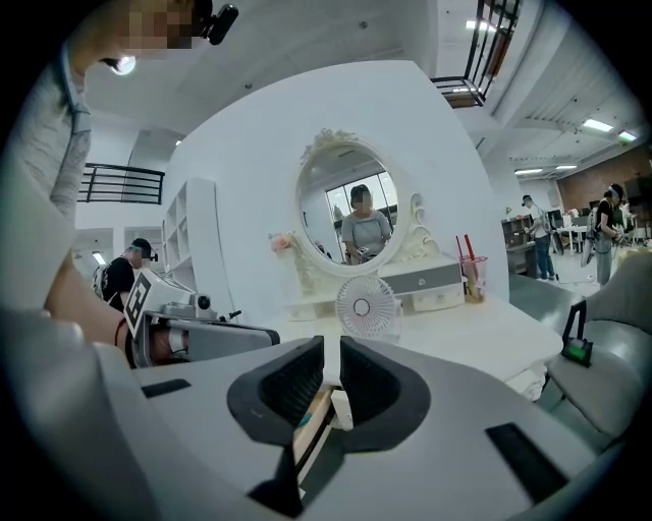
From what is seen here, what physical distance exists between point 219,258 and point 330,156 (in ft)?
3.505

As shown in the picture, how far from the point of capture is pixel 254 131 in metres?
0.866

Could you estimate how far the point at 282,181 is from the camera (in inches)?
30.71

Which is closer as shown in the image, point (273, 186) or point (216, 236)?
point (273, 186)

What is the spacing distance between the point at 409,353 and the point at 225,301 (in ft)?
4.280

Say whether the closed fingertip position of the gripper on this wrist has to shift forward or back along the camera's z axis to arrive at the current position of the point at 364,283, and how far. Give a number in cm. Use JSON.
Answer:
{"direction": "forward", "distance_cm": 24.2}

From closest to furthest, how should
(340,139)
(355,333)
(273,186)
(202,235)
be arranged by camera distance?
(355,333) → (340,139) → (273,186) → (202,235)

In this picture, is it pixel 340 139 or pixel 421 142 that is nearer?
pixel 421 142

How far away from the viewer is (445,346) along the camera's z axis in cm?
26.5

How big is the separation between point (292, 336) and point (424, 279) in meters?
0.481

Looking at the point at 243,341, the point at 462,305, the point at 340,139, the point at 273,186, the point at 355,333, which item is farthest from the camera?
the point at 273,186

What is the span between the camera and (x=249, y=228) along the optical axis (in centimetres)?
92.4

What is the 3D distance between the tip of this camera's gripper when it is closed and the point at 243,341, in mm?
62

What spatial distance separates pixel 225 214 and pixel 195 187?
367 mm

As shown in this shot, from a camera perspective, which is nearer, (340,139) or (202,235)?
(340,139)

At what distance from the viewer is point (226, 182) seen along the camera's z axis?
1.011 metres

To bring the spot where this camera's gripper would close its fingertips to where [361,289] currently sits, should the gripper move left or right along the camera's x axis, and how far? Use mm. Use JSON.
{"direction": "right", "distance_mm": 85}

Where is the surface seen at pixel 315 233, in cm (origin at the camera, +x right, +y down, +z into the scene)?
(-6.1, -14.0, 75.4)

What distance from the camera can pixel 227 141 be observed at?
3.294 ft

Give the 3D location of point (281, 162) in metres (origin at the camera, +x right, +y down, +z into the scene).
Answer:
(-0.263, -0.571, 0.773)

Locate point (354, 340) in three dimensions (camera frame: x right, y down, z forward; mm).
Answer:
(18, 53, 96)

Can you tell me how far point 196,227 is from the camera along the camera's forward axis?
0.927m

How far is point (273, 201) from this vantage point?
0.817m

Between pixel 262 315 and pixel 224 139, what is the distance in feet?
5.113

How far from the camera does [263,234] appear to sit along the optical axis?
2.863 ft

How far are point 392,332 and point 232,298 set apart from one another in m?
1.185

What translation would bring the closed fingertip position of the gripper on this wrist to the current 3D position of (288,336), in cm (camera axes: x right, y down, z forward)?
(-13.7, 22.5, 42.4)
